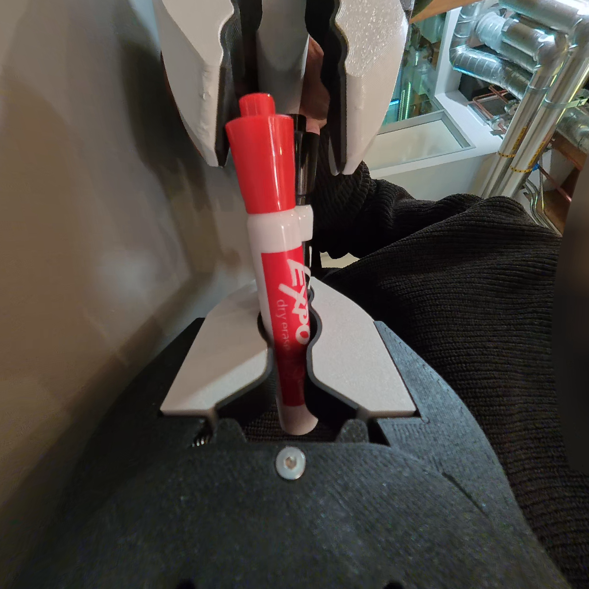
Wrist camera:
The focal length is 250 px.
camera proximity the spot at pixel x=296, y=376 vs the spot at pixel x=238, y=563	the spot at pixel x=238, y=563
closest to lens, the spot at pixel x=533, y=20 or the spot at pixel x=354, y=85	the spot at pixel x=354, y=85
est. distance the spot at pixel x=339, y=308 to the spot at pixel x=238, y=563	7.7 centimetres
